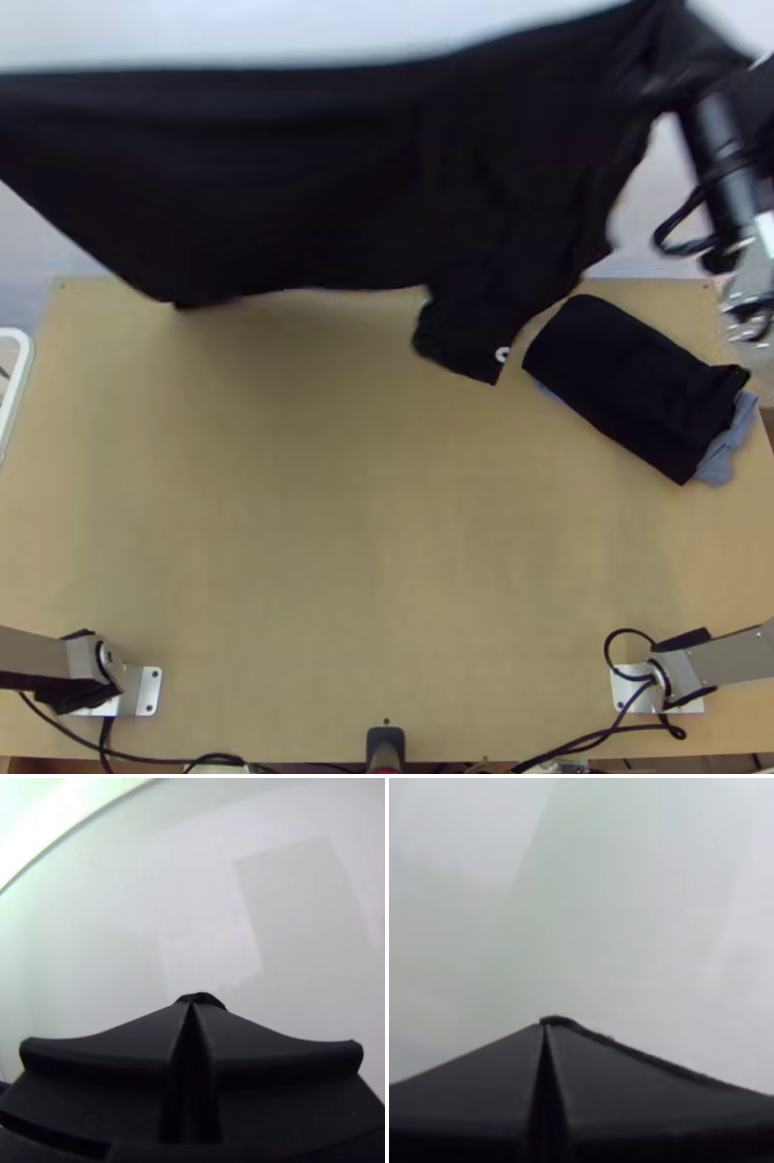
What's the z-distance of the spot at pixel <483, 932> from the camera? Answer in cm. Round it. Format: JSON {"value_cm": 45}
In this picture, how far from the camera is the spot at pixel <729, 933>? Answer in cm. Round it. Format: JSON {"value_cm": 48}
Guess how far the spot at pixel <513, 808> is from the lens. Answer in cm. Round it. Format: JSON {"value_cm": 44}
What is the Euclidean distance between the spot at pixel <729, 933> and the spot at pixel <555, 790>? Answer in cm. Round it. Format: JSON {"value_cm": 28}
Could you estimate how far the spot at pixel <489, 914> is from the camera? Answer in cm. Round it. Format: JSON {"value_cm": 45}
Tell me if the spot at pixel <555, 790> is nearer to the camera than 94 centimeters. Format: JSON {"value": true}
